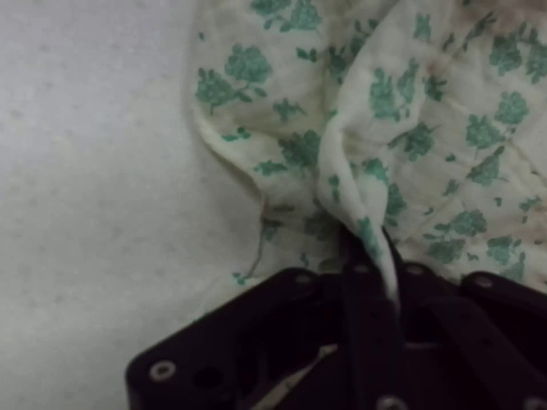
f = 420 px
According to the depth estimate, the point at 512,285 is 12 centimeters from the camera.
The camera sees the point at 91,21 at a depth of 14 centimeters.
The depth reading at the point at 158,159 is 16 centimeters.
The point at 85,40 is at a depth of 14 centimeters.
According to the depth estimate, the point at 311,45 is 15 centimeters from the camera.
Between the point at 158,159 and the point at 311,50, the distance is 7 centimeters.
